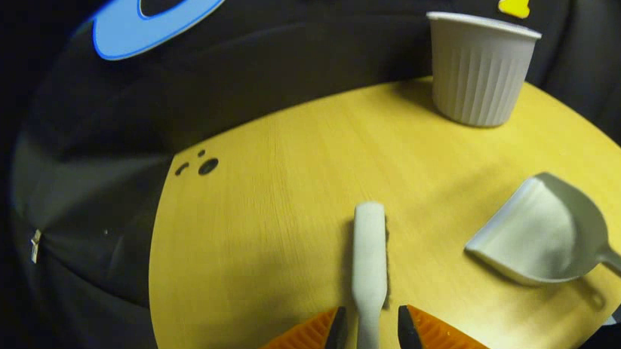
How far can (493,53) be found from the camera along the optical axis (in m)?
0.230

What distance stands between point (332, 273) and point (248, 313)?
0.412 ft

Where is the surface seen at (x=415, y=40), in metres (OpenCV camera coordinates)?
(0.207, -0.352, 0.426)

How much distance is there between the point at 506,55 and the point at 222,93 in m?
0.477

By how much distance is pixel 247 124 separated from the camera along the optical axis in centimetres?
57.5

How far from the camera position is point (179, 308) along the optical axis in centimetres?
27.0

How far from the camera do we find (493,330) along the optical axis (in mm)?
148

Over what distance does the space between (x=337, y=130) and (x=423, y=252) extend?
1.044 feet

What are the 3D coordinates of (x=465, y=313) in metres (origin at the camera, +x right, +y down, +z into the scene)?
(0.160, 0.170, 0.177)

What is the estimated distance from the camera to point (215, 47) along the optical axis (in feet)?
1.068

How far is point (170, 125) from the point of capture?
0.424 metres

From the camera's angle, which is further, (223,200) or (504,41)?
(223,200)

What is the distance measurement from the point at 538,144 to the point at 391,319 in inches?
17.71

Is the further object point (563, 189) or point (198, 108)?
point (198, 108)

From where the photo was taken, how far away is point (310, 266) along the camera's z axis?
285 millimetres

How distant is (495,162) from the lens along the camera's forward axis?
1.035 feet

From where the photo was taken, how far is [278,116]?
57.1 centimetres

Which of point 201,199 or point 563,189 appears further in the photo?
point 201,199

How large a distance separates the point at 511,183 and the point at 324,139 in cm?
34.8

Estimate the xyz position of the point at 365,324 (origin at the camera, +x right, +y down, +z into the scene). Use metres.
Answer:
(0.038, 0.135, 0.154)

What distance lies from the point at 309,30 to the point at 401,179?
328 millimetres
